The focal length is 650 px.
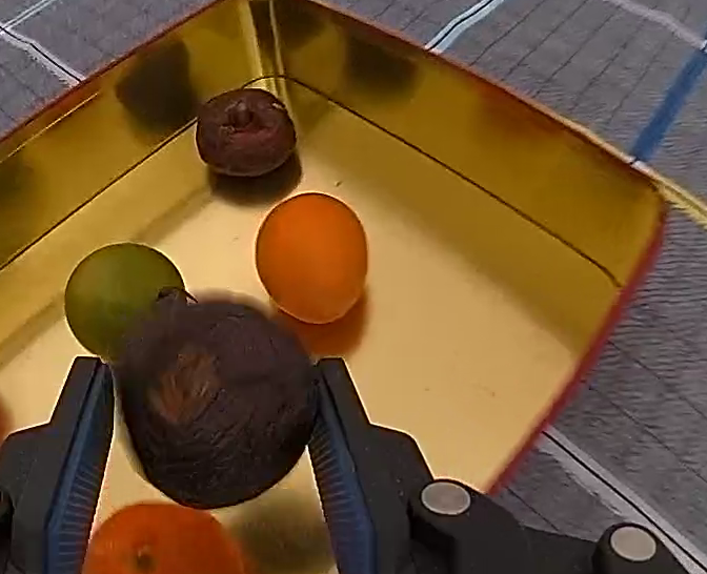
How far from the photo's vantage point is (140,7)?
0.30 meters

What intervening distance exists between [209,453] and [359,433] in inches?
0.95

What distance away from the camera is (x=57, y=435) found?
0.09 m

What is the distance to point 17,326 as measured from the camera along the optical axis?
7.96 inches

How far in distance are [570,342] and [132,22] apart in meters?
0.26

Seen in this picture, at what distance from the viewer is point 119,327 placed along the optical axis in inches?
6.75

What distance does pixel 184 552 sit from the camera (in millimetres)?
135

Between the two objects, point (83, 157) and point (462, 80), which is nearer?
point (462, 80)

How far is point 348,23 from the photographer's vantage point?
20.6 cm

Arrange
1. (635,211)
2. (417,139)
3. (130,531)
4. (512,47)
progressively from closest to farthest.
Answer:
(130,531), (635,211), (417,139), (512,47)

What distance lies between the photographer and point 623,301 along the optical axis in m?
0.15

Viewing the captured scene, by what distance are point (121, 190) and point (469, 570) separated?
8.03 inches

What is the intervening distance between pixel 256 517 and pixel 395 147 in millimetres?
140

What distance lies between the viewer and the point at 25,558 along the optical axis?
0.215 ft

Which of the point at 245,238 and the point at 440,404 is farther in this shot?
the point at 245,238

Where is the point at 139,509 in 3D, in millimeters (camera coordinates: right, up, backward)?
(-48, -54, -142)

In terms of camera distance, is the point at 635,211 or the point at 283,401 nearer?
the point at 283,401

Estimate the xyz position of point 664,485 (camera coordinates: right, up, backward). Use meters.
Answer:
(0.094, -0.059, -0.170)

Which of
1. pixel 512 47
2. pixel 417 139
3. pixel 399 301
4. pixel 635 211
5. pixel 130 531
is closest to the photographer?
pixel 130 531

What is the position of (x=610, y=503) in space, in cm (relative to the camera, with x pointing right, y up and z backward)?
(7.6, -6.2, -16.9)

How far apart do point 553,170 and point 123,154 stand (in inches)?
6.06

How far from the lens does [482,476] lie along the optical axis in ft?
0.58
